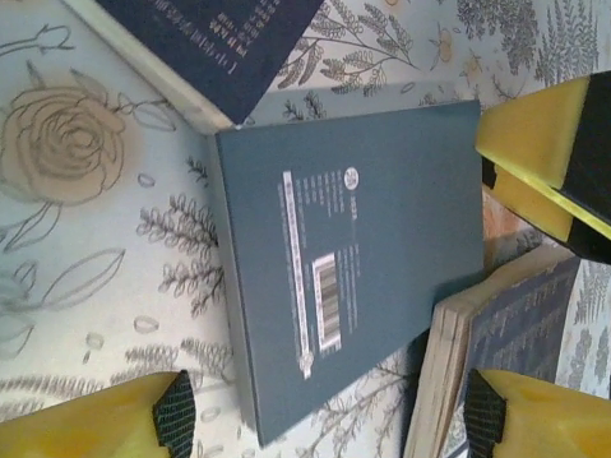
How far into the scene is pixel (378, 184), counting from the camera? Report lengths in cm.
17 centimeters
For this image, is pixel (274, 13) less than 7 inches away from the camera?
Yes
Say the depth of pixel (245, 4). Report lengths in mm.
124 millimeters
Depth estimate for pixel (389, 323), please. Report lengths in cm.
19 centimeters
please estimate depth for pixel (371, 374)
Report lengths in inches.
8 inches
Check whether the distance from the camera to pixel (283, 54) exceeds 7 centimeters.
Yes
